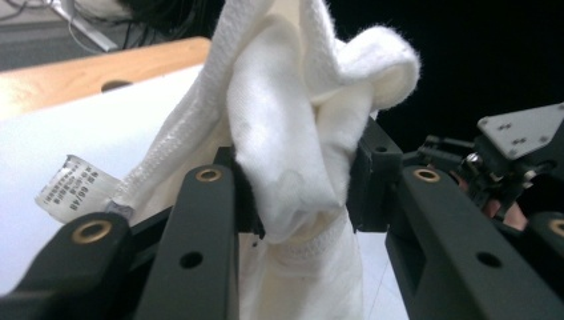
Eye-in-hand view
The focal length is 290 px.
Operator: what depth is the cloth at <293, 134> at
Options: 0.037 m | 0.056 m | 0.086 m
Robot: 0.086 m
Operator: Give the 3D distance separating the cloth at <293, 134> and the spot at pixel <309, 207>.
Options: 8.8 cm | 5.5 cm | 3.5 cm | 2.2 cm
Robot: 2.2 cm
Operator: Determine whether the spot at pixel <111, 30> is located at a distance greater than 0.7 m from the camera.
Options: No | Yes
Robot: Yes
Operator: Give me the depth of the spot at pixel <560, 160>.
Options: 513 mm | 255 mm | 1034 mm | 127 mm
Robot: 255 mm
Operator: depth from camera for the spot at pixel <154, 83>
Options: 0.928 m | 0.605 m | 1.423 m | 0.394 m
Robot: 0.394 m
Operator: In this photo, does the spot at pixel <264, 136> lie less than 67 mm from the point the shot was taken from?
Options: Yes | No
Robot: No
